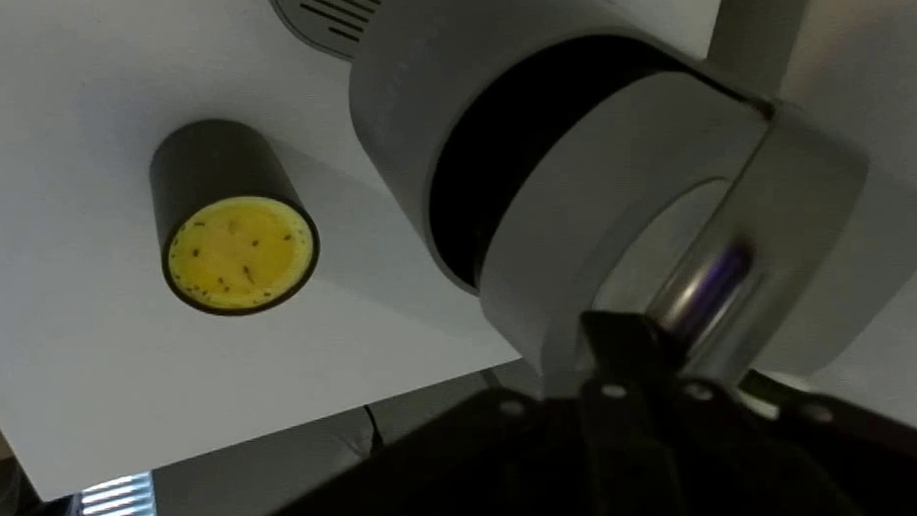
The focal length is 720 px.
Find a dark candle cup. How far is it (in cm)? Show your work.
Pixel: (241, 250)
Edge pixels: (218, 120), (250, 312)
Apparent size = sqrt((250 - 218)^2 + (312 - 120)^2) = 195 px
Actual size: about 13.1 cm
Distance from the camera = focal length * actual size / apparent size = 720 * 13.1 / 195 = 48.4 cm
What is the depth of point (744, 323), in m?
0.19
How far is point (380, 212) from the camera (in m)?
0.59
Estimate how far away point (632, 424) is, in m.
0.12
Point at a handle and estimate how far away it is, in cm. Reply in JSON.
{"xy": [795, 207], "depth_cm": 19.1}
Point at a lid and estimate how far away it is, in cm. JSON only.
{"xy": [618, 178], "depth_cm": 21.0}
